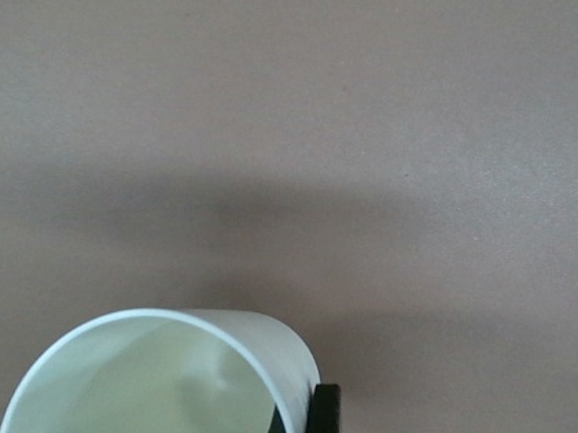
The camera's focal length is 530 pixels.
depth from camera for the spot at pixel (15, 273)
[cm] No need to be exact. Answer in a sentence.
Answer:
The spot at pixel (15, 273) is at a depth of 27cm.
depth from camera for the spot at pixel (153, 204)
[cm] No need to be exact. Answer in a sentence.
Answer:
The spot at pixel (153, 204) is at a depth of 26cm.
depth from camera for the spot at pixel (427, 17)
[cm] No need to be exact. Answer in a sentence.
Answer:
The spot at pixel (427, 17) is at a depth of 24cm.
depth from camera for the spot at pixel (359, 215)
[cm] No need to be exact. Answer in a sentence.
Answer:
The spot at pixel (359, 215) is at a depth of 24cm.
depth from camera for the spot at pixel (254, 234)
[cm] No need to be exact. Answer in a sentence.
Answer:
The spot at pixel (254, 234) is at a depth of 25cm.
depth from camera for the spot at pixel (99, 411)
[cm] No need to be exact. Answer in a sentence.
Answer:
The spot at pixel (99, 411) is at a depth of 17cm.
